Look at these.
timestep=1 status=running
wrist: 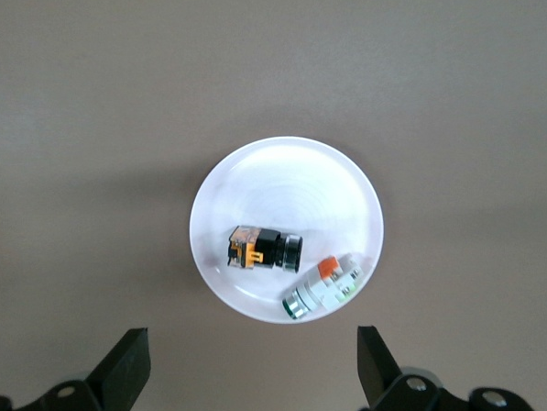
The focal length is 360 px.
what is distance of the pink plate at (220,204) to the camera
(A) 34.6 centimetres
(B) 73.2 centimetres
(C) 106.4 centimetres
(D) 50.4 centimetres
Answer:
(A) 34.6 centimetres
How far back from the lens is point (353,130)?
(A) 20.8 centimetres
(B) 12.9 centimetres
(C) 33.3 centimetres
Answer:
(C) 33.3 centimetres
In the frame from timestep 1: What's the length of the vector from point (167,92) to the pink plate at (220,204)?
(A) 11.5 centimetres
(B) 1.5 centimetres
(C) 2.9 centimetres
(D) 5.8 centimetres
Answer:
(A) 11.5 centimetres
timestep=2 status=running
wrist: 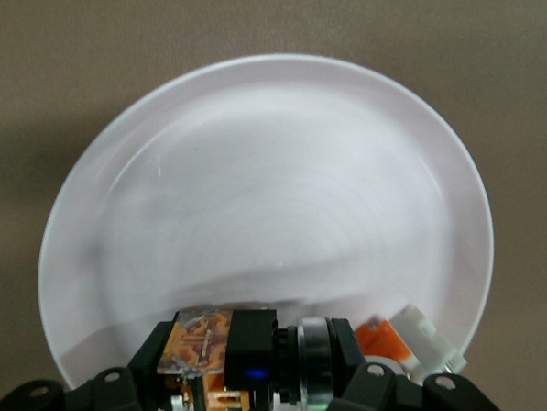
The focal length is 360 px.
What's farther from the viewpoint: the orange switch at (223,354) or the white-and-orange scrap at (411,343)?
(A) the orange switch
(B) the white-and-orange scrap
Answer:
(B) the white-and-orange scrap
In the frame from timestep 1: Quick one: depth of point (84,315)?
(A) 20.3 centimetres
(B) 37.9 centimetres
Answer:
(B) 37.9 centimetres
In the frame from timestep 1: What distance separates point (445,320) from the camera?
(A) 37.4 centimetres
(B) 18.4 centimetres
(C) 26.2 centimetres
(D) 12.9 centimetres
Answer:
(A) 37.4 centimetres
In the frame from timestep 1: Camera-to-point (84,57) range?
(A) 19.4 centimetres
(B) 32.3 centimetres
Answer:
(B) 32.3 centimetres
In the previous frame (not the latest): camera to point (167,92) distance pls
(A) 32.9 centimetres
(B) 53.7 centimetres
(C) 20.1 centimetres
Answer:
(A) 32.9 centimetres
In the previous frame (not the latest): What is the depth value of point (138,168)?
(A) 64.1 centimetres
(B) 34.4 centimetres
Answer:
(B) 34.4 centimetres
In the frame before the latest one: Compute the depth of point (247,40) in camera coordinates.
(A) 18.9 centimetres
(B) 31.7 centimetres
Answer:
(B) 31.7 centimetres
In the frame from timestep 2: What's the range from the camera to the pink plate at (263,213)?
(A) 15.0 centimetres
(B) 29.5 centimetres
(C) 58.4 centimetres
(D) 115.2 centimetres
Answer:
(A) 15.0 centimetres
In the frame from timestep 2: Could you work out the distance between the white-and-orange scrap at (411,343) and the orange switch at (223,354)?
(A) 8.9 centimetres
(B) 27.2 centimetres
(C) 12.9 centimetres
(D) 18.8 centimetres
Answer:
(A) 8.9 centimetres
